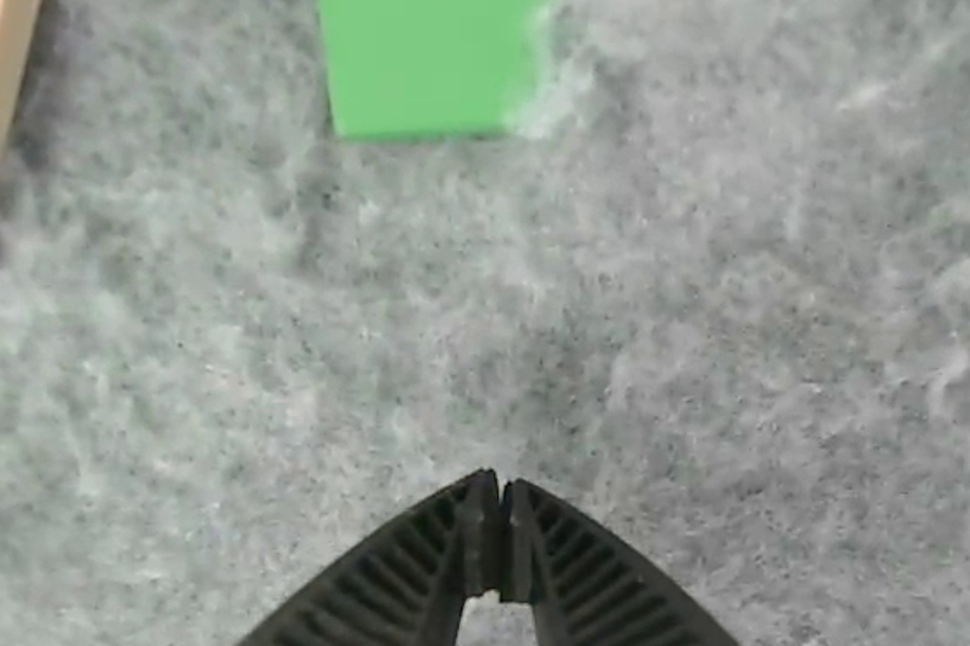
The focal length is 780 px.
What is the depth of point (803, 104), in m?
0.14
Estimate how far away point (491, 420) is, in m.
0.14
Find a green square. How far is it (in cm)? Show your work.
Position in the image: (434, 38)
Endpoints: (325, 50), (541, 50)
Size in pixels = 541 - 325 = 216 px
Physical size ≈ 3.2 cm
Depth = focal length * physical size / size in pixels = 780 * 3.2 / 216 = 11.6 cm
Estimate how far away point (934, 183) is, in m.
0.14
